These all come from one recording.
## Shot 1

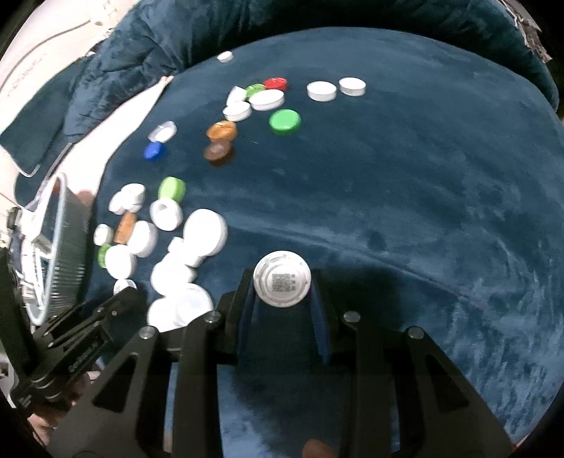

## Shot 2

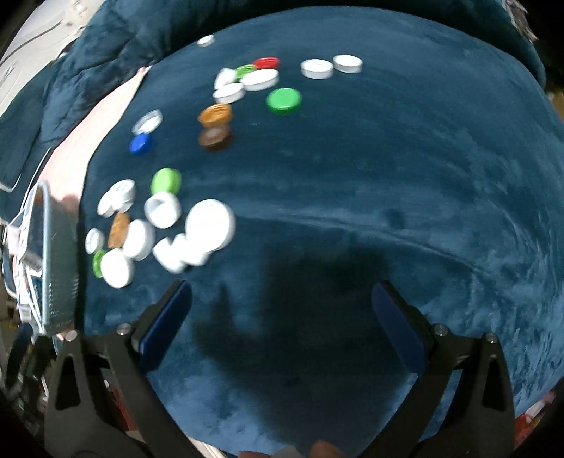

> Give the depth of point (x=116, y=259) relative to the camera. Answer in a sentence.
From the viewpoint of this photo, point (x=116, y=259) is 16.2 centimetres away.
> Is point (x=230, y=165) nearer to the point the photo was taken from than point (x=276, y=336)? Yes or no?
No.
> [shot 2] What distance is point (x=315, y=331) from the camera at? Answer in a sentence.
The camera sees point (x=315, y=331) at a depth of 12.8 centimetres.
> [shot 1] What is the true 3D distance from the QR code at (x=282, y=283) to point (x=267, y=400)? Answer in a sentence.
As the crow flies, the QR code at (x=282, y=283) to point (x=267, y=400) is 9.3 centimetres.
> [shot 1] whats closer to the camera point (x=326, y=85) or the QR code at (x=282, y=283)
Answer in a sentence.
Of the two, point (x=326, y=85) and the QR code at (x=282, y=283), the one nearest the camera is the QR code at (x=282, y=283).
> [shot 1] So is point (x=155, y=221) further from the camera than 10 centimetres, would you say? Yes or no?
Yes.
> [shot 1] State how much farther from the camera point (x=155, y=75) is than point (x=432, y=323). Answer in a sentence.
Along the optical axis, point (x=155, y=75) is offset behind point (x=432, y=323) by 25.4 centimetres.
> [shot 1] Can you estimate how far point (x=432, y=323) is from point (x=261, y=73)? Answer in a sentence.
Measured in 3D, the distance from point (x=261, y=73) to point (x=432, y=323) is 36.4 centimetres.
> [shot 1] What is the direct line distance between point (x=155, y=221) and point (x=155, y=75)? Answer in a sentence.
Point (x=155, y=75) lies at a distance from point (x=155, y=221) of about 46.4 centimetres.
